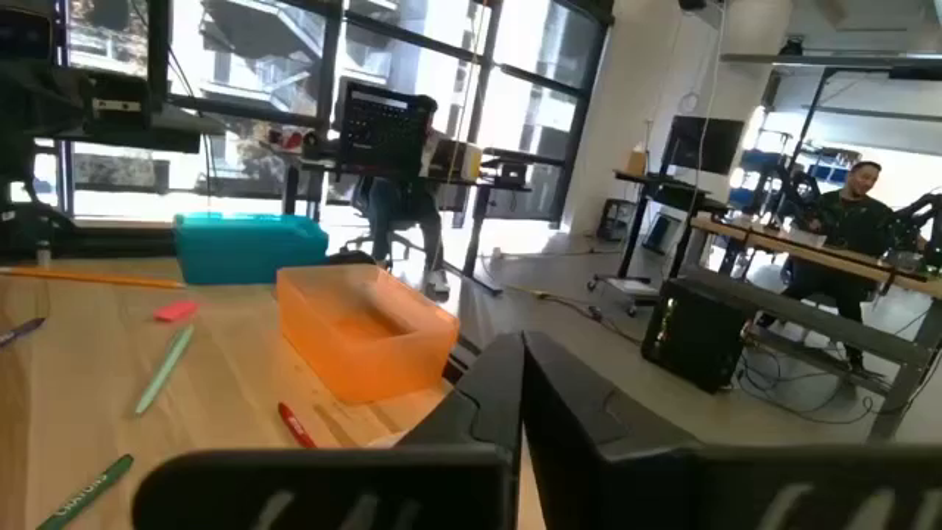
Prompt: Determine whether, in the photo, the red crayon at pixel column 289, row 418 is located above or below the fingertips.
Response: Below

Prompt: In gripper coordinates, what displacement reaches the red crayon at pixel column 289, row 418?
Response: Left: 16.6 centimeters; down: 19.5 centimeters; forward: 21.9 centimeters

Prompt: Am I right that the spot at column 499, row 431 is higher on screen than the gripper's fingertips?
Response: No

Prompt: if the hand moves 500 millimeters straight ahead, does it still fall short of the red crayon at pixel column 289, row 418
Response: No

